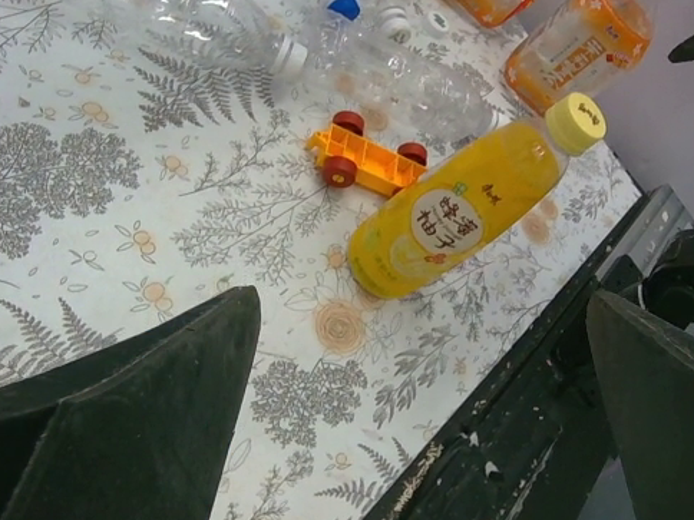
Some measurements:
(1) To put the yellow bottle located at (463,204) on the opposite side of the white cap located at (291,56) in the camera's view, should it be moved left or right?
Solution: left
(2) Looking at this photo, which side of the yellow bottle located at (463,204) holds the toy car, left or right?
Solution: left
